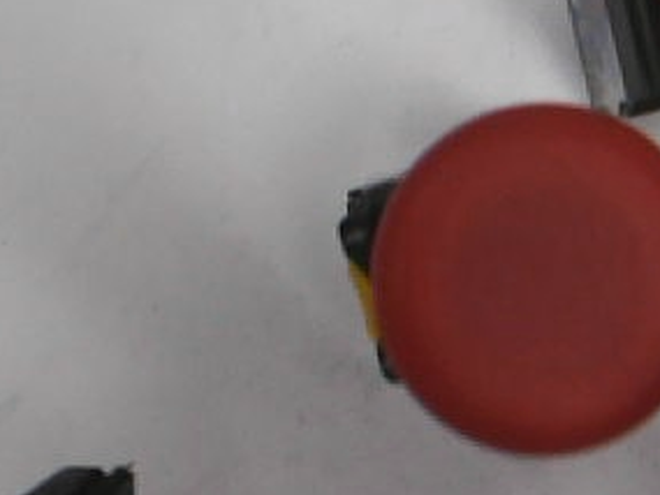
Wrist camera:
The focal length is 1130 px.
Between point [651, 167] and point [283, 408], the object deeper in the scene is point [283, 408].
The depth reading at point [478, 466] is 20 cm.
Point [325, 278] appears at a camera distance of 20 cm.
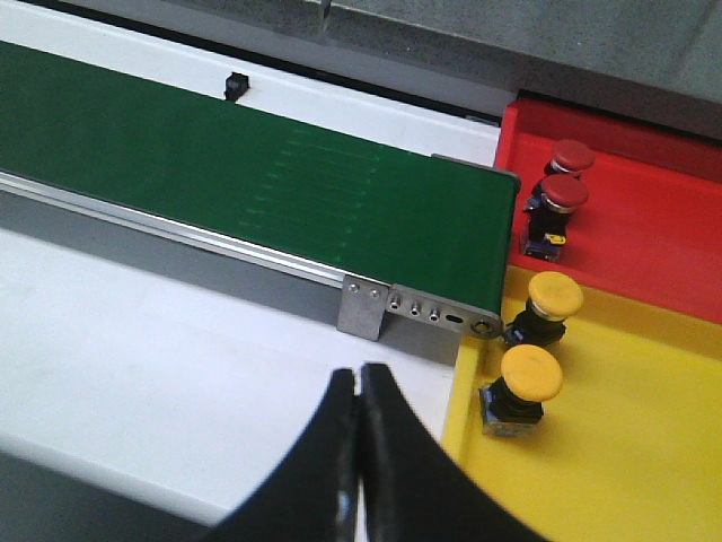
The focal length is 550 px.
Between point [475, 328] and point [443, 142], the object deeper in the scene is point [443, 142].
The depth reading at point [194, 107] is 49 cm.
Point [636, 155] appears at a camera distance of 61 cm.
